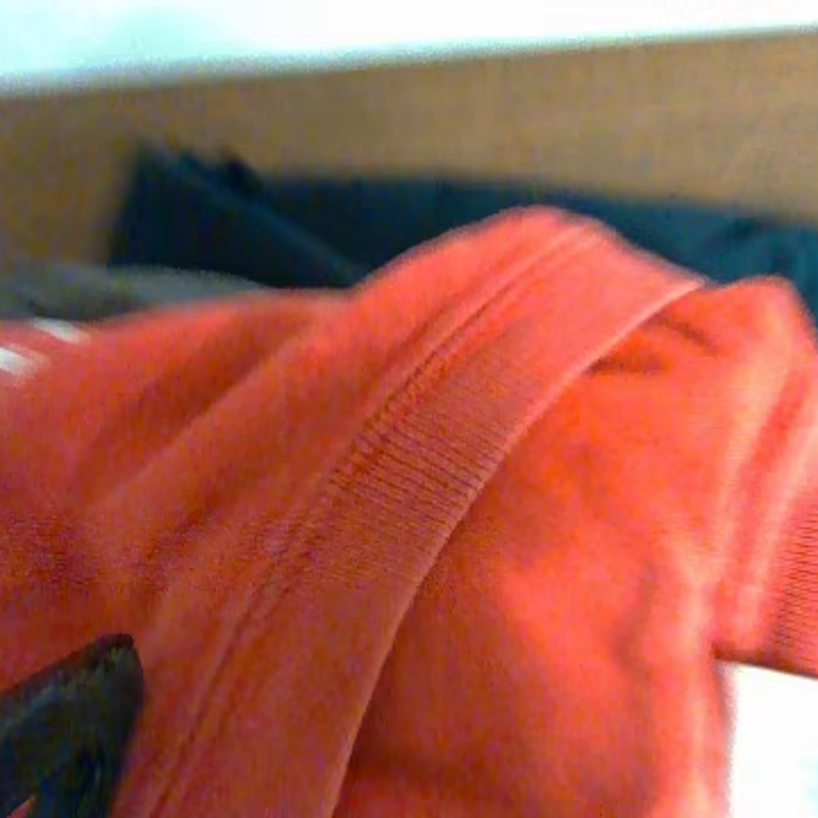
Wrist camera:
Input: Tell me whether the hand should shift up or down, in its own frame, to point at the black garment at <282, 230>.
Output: up
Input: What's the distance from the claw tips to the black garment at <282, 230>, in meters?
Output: 0.179m
